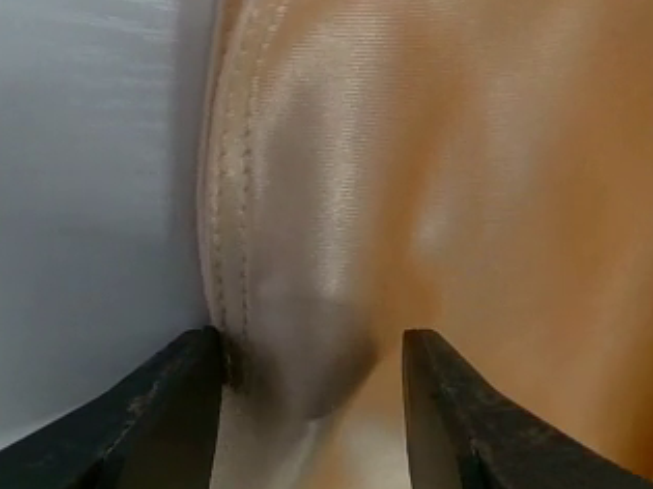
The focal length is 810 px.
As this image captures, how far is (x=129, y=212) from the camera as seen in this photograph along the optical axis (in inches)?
5.11

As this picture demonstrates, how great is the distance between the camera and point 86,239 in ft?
0.421

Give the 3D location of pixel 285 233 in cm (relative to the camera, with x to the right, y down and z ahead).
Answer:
(-0.7, -0.2, 13.8)

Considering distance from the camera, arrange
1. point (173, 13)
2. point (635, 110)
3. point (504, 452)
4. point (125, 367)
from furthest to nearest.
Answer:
point (635, 110), point (125, 367), point (173, 13), point (504, 452)

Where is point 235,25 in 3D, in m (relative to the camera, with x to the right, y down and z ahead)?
(-0.014, -0.033, 0.121)

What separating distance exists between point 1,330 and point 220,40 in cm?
5.7

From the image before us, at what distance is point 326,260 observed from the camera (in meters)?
0.142

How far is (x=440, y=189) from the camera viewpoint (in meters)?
0.148

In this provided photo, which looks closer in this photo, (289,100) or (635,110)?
(289,100)

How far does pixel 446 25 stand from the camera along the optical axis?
5.32 inches

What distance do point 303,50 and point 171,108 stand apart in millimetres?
22

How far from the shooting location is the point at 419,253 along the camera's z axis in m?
0.151

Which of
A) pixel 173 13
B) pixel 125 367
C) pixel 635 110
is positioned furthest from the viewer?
pixel 635 110

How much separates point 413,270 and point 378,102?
0.034 metres

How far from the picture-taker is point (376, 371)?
159 millimetres

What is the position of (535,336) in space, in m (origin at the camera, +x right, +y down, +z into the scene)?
(0.046, 0.020, 0.176)

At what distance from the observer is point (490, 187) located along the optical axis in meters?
0.153

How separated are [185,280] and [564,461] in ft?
0.253

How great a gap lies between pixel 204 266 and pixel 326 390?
36 mm

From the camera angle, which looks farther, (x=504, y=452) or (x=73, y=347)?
(x=73, y=347)

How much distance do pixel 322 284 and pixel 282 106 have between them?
0.033 meters

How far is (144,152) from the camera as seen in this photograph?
12.6 centimetres

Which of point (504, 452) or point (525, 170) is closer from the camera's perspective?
point (504, 452)
